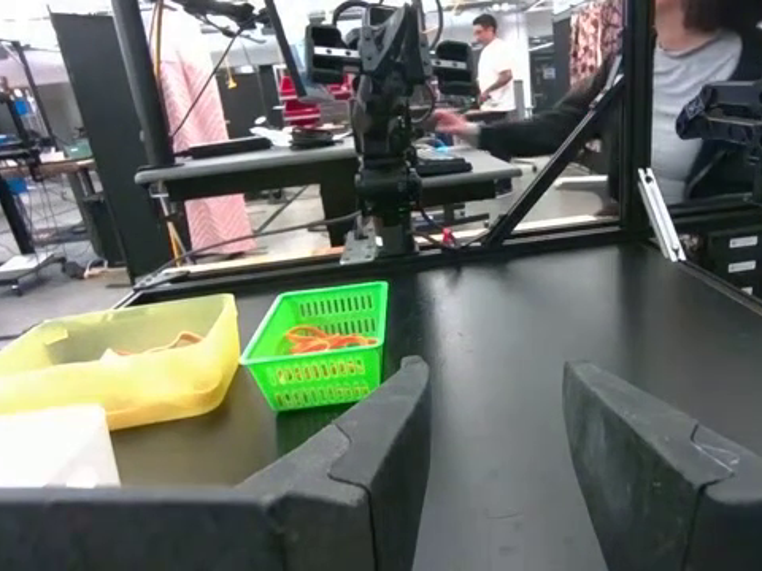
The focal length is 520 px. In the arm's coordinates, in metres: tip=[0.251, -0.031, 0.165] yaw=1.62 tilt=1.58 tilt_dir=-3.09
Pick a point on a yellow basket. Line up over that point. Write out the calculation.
Yellow basket: pixel (26, 381)
Going straight down, the gripper lands: below the picture
Error right in the picture ≈ -0.354 m
Error up in the picture ≈ 0.248 m
Picture right, in the arm's axes = (cos(yaw), sin(yaw)) = (cos(1.62), sin(1.62)) = (-0.049, 0.999)
Picture up, in the arm's axes = (-sin(yaw), cos(yaw)) = (-0.999, -0.049)
Move = error right × picture right + error up × picture up = -0.354 × (-0.049, 0.999) + 0.248 × (-0.999, -0.049) = (-0.230, -0.366) m
Target = tip + move = (0.251, -0.031) + (-0.230, -0.366) = (0.021, -0.397) m
Length of the move = √((-0.230)² + (-0.366)²) = 0.432 m
Lined up before the move (within 0.02 m)? 0.432 ≥ 0.02, so no
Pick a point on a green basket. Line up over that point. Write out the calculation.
Green basket: pixel (315, 379)
Going straight down, the gripper lands: below the picture
Error right in the picture ≈ -0.135 m
Error up in the picture ≈ 0.265 m
Picture right, in the arm's axes = (cos(yaw), sin(yaw)) = (cos(1.62), sin(1.62)) = (-0.049, 0.999)
Picture up, in the arm's axes = (-sin(yaw), cos(yaw)) = (-0.999, -0.049)
Move = error right × picture right + error up × picture up = -0.135 × (-0.049, 0.999) + 0.265 × (-0.999, -0.049) = (-0.258, -0.148) m
Target = tip + move = (0.251, -0.031) + (-0.258, -0.148) = (-0.007, -0.179) m
Length of the move = √((-0.258)² + (-0.148)²) = 0.297 m
Lined up before the move (within 0.02 m)? 0.297 ≥ 0.02, so no
